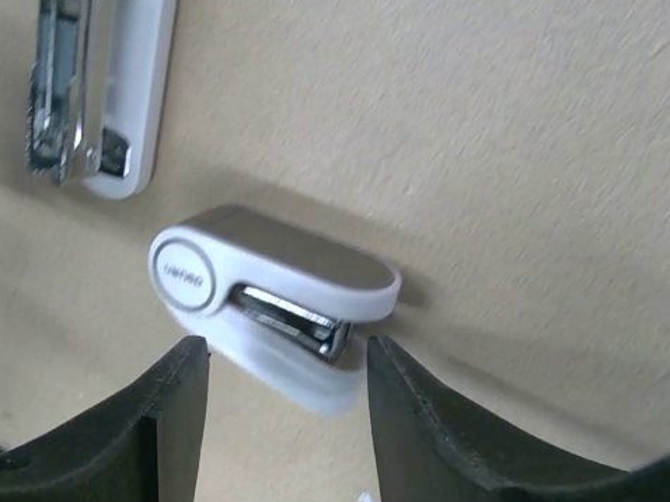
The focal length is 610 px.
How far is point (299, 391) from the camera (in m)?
0.159
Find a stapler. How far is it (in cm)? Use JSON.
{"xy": [271, 289], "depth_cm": 15.2}
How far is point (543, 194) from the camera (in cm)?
14.0
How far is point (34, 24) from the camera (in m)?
0.196
